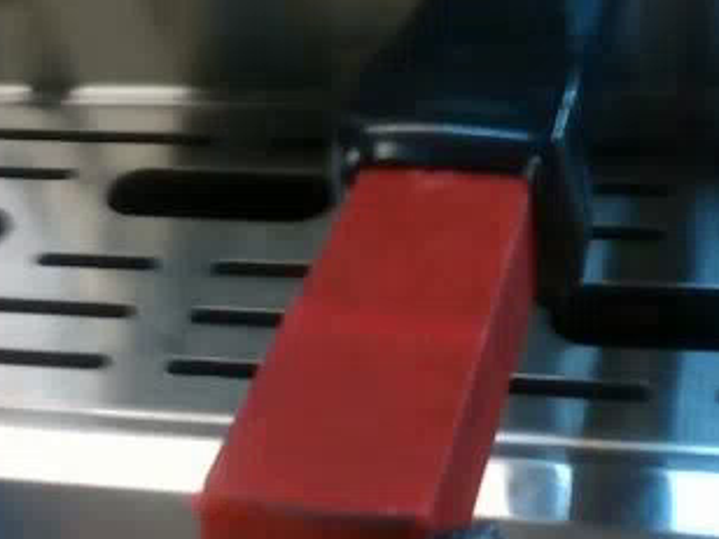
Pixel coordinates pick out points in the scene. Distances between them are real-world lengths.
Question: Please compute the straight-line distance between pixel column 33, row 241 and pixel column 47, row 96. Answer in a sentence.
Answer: distance from pixel column 33, row 241 to pixel column 47, row 96 is roughly 6.1 cm

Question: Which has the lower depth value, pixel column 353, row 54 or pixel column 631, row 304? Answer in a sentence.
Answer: In the depth comparison of pixel column 353, row 54 and pixel column 631, row 304, the closer one is pixel column 631, row 304.

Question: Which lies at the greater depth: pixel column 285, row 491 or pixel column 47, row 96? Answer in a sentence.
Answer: Of pixel column 285, row 491 and pixel column 47, row 96, the one with the larger depth is pixel column 47, row 96.

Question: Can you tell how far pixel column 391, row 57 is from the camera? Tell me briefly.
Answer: The scene depth at pixel column 391, row 57 is 17.3 cm.

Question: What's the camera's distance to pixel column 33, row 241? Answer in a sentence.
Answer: Pixel column 33, row 241 lies at roughly 33.1 cm from the camera.

